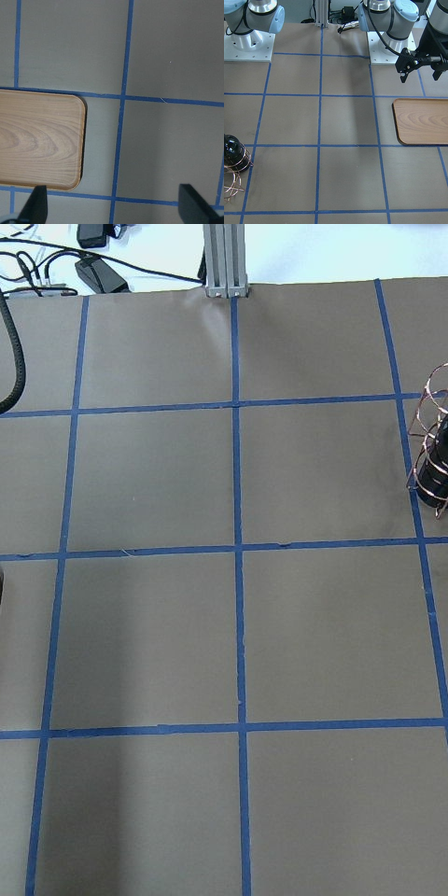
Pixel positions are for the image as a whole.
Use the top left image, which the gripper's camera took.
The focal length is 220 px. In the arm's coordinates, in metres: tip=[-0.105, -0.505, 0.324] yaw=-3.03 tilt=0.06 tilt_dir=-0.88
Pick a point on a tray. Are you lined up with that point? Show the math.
Tray: at (16, 138)
Going straight down, the gripper lands at: (106, 128)
Offset right in the picture: about -0.208 m
Offset up in the picture: about -0.018 m
Picture right, in the arm's axes = (cos(yaw), sin(yaw)) = (cos(-3.03), sin(-3.03)) = (-0.994, -0.111)
Picture up, in the arm's axes = (-sin(yaw), cos(yaw)) = (0.111, -0.994)
Move = offset right * picture right + offset up * picture up = -0.208 * (-0.994, -0.111) + (-0.018) * (0.111, -0.994) = (0.205, 0.041) m
Goal = tip + move = (-0.105, -0.505) + (0.205, 0.041) = (0.100, -0.464) m
Distance to move = sqrt(0.205^2 + 0.041^2) = 0.209 m
Lined up (within 0.02 m)? 0.209 >= 0.02, so no
